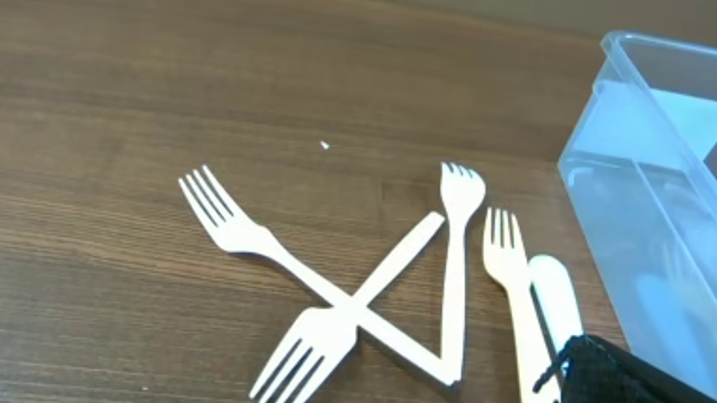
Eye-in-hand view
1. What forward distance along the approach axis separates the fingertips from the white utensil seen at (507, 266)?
20.5 centimeters.
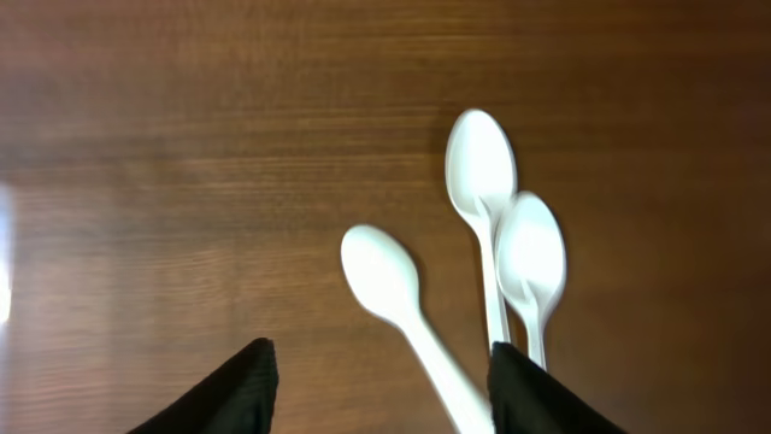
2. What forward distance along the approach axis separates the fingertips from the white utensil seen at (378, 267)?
10.3 centimeters.
